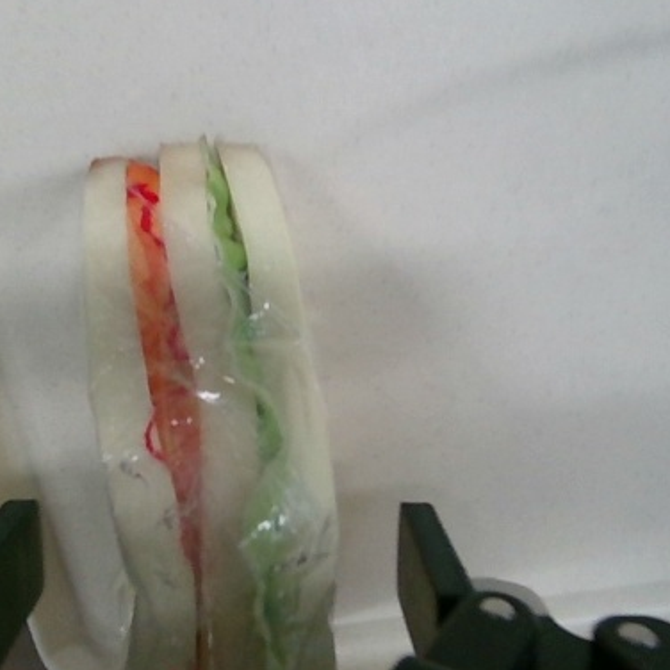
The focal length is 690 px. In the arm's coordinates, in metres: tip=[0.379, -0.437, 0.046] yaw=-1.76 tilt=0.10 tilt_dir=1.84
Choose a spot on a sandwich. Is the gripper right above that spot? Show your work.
Sandwich: pixel (207, 451)
Going straight down, the gripper lands at: (224, 519)
Error right in the image ≈ -0.002 m
Error up in the image ≈ 0.021 m
Image right, in the arm's axes = (cos(yaw), sin(yaw)) = (cos(-1.76), sin(-1.76)) = (-0.188, -0.982)
Image up, in the arm's axes = (-sin(yaw), cos(yaw)) = (0.982, -0.188)
Move = error right * image right + error up * image up = -0.002 * (-0.188, -0.982) + 0.021 * (0.982, -0.188) = (0.021, -0.002) m
Goal = tip + move = (0.379, -0.437) + (0.021, -0.002) = (0.400, -0.439) m
Distance to move = sqrt(0.021^2 + (-0.002)^2) = 0.021 m
Lined up (within 0.02 m)? 0.021 >= 0.02, so no
